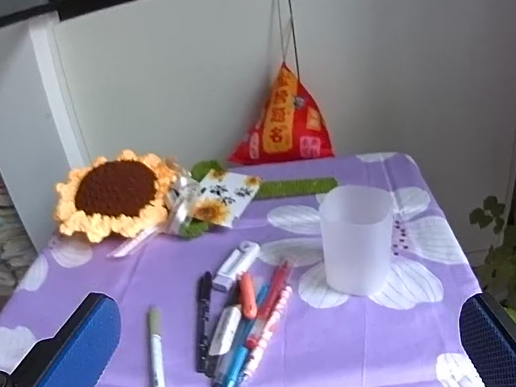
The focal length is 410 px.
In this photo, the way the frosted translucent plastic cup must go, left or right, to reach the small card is left.
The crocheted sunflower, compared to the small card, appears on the left side in the image.
